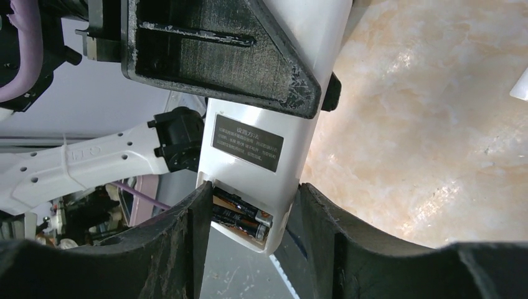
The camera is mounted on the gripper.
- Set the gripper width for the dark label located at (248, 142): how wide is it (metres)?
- 0.016 m
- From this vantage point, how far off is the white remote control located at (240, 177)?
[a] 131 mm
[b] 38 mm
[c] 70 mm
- a
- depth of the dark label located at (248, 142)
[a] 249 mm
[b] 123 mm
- b
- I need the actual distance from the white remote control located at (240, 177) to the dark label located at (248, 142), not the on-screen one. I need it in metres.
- 0.019 m
